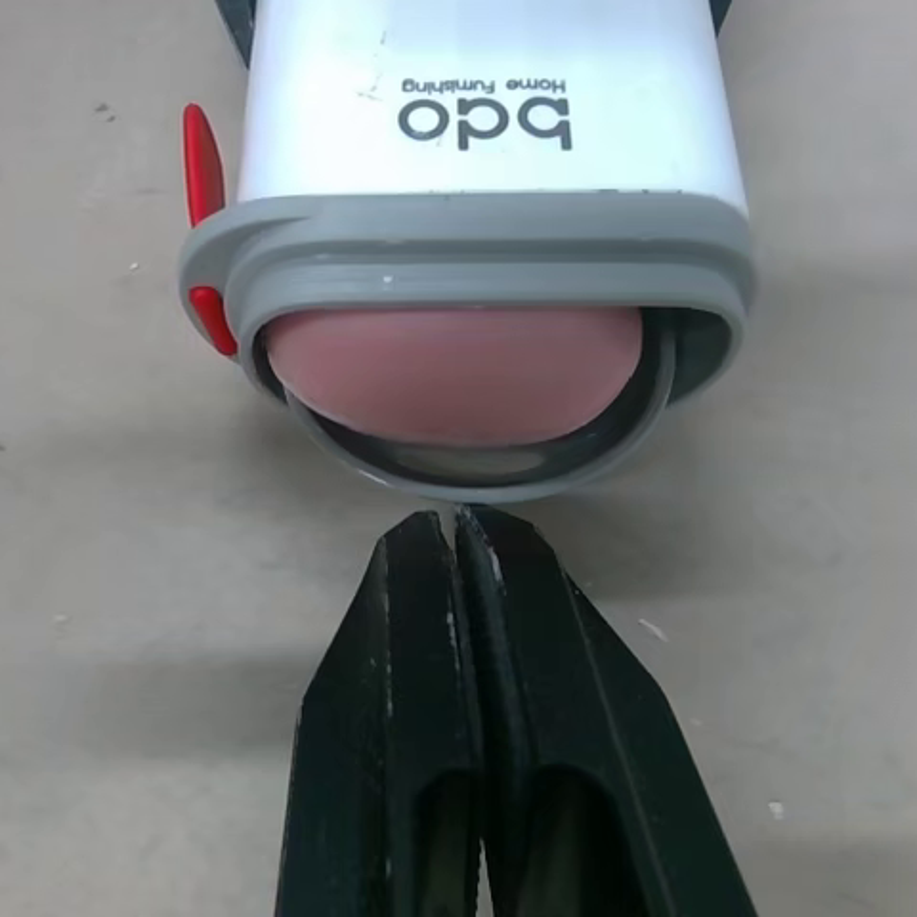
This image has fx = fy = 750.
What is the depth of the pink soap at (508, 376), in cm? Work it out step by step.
Actual size ≈ 3.9 cm
Opposite edges: (282, 380), (631, 375)
Size in the image = √((631 − 282)² + (380 − 375)²) = 349 px
Distance from the camera = focal length × actual size ÷ size in the image = 750 × 3.9 ÷ 349 = 8.4 cm
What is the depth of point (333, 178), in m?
0.081
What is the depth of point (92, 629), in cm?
10.4
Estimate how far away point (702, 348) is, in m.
0.090
